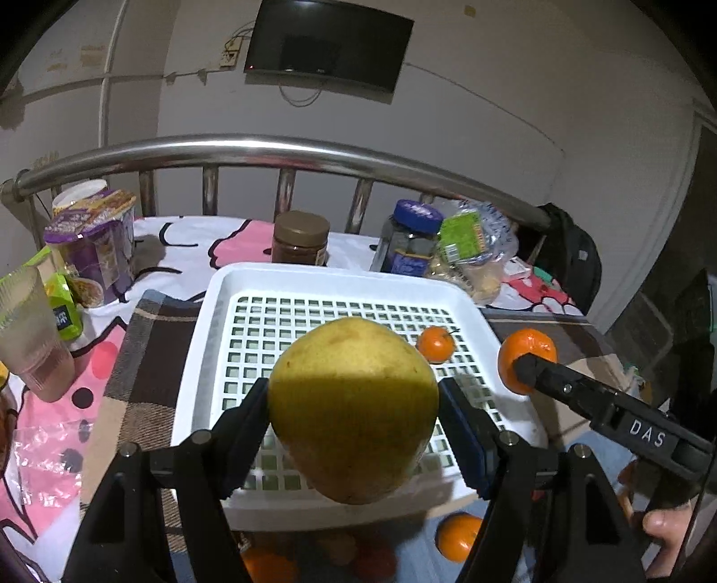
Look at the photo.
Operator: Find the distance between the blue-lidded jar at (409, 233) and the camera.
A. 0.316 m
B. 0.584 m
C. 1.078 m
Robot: A
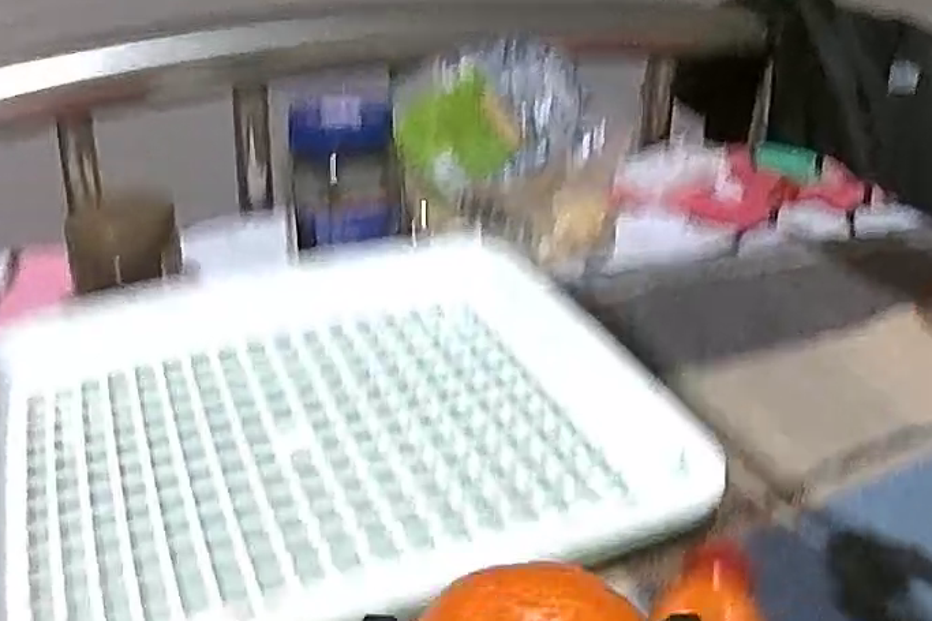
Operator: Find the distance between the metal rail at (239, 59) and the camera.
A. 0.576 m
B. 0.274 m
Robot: A
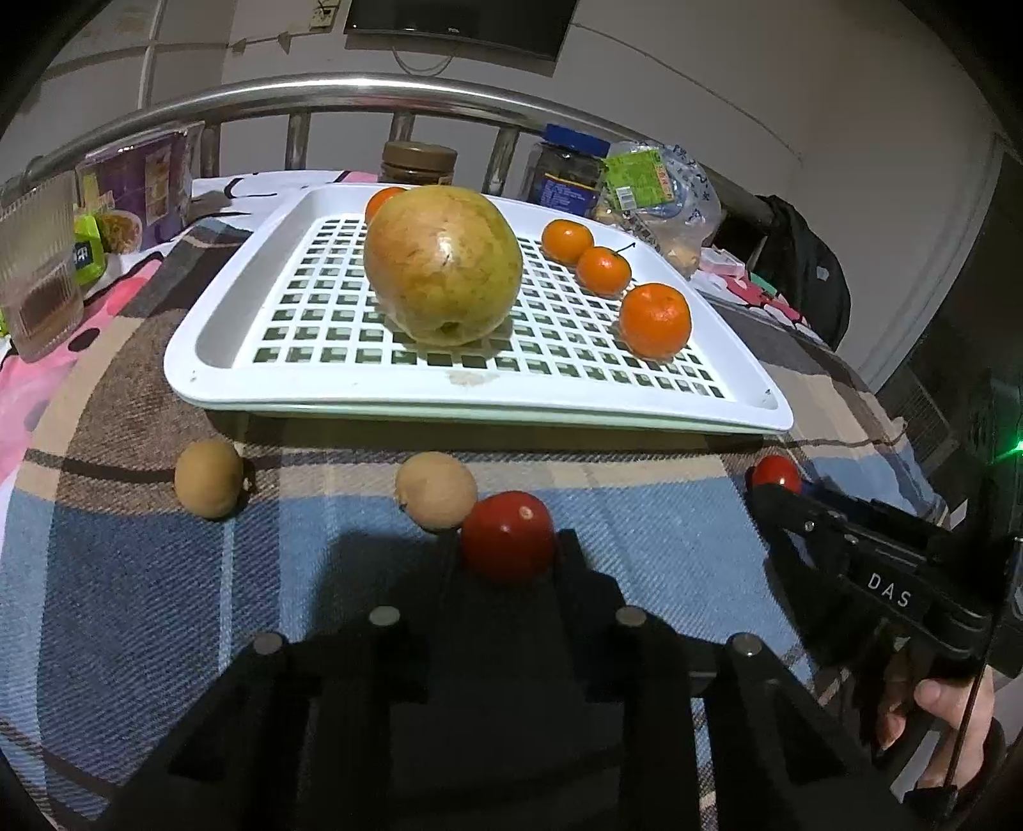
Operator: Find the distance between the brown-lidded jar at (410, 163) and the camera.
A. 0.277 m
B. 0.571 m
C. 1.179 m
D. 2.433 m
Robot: A
